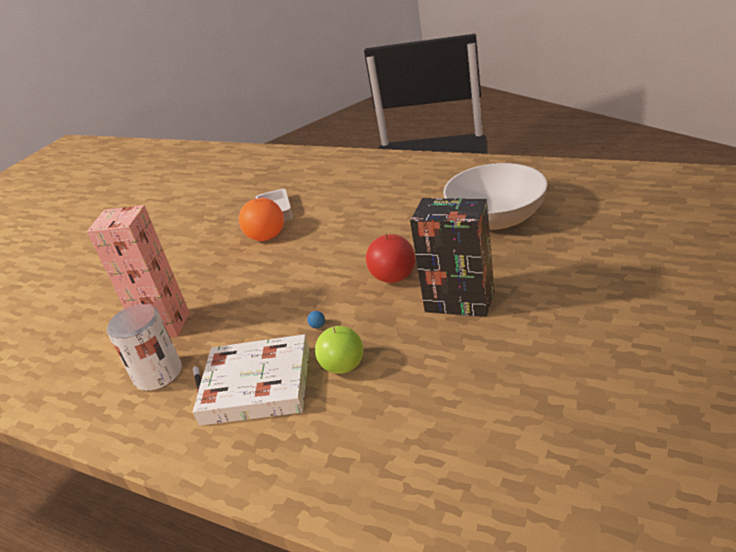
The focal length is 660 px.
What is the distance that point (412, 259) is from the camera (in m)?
1.063

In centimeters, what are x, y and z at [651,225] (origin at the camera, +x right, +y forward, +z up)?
(46.7, 109.4, 8.3)

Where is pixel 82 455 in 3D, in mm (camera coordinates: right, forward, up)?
(-384, 893, -242)

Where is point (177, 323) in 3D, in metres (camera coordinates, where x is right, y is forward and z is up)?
(-0.309, 1.074, -0.077)

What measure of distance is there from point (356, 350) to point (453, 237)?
204mm

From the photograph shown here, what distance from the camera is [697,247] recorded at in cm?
102.5

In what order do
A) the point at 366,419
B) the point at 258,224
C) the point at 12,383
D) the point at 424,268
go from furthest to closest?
the point at 258,224, the point at 12,383, the point at 424,268, the point at 366,419

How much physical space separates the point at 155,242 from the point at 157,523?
4.043ft

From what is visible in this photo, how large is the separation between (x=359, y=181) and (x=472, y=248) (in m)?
0.548

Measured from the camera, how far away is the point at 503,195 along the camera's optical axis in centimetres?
123.5

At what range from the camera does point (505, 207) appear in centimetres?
121.4

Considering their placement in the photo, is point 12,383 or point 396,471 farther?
point 12,383

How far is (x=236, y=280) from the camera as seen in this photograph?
3.873ft

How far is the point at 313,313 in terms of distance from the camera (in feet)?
3.332

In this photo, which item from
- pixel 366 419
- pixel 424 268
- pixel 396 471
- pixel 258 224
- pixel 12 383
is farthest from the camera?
pixel 258 224

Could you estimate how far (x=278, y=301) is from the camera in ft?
3.627

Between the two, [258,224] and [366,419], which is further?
[258,224]

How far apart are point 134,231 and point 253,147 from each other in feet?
2.449

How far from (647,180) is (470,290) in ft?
1.581

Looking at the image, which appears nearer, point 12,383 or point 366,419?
point 366,419

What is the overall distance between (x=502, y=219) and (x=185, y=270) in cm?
58.7

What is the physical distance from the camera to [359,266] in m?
1.148

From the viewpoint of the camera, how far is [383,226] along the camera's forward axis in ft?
4.076
